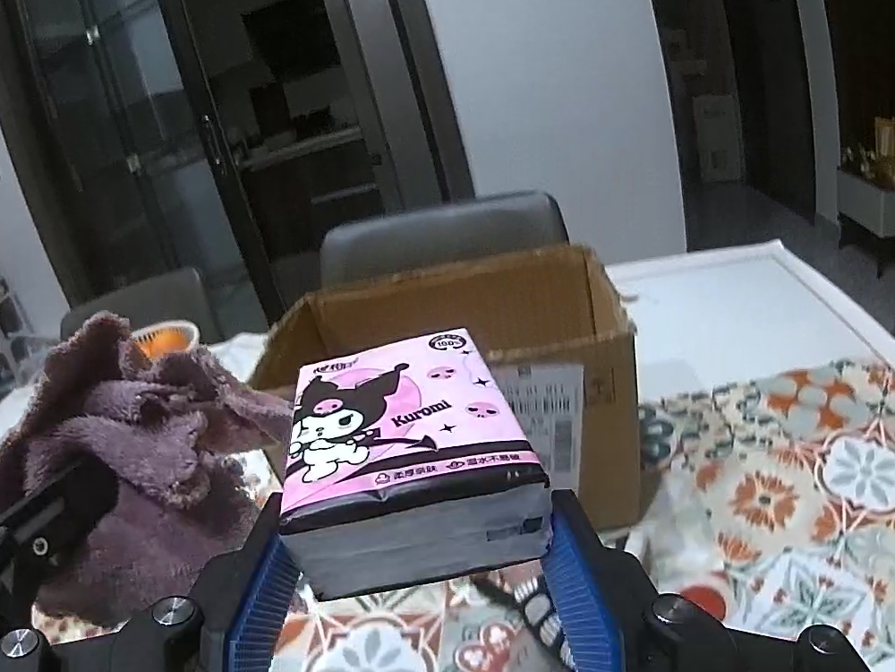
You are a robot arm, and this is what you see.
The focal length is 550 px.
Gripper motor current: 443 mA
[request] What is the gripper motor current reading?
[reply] The gripper motor current is 443 mA.
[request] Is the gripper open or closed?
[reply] Partly open, holding an item between its jaws.
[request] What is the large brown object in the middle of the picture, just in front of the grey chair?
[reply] It is an open cardboard box.
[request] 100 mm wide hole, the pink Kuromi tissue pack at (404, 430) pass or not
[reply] yes
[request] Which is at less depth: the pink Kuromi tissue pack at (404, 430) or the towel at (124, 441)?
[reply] the pink Kuromi tissue pack
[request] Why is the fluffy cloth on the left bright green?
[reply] It isn't green; it's a dusty purple.
